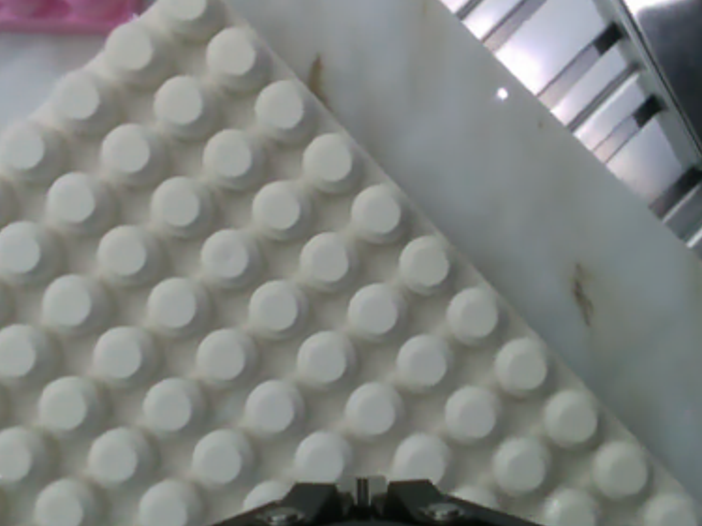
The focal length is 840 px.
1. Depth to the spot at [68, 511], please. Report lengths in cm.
37.3 cm
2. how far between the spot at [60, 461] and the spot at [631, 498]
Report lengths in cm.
25.5 cm
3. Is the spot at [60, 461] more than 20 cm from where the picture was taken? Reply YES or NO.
YES
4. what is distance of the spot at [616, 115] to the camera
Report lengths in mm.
421 mm
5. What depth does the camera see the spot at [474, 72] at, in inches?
16.5 in
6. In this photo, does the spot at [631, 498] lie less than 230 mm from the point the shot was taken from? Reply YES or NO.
NO
